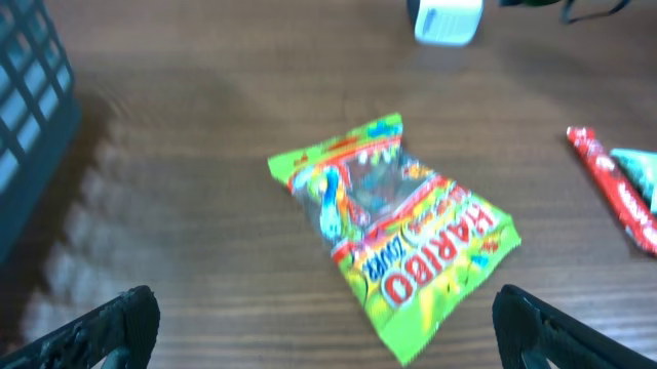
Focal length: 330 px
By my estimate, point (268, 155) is 32.3 cm from the camera.
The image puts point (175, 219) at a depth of 27.1 cm.
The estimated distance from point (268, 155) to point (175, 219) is 10.2 cm.
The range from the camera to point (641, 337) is 24.6 cm.
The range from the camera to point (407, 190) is 28.2 cm.
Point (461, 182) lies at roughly 32.3 cm from the camera.
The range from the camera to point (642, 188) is 32.4 cm.
